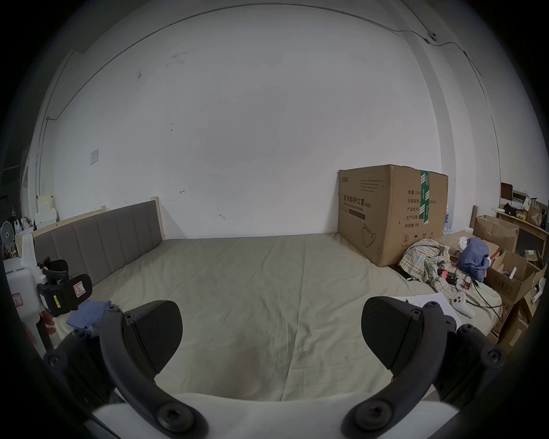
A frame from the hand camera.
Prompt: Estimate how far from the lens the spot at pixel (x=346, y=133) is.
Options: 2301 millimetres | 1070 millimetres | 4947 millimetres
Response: 1070 millimetres

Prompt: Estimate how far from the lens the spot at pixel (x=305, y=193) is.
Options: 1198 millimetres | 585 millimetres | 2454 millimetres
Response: 1198 millimetres

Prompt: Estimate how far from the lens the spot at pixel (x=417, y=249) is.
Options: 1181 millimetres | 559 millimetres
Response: 559 millimetres

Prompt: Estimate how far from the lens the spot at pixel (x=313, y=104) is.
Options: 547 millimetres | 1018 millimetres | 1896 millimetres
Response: 1018 millimetres

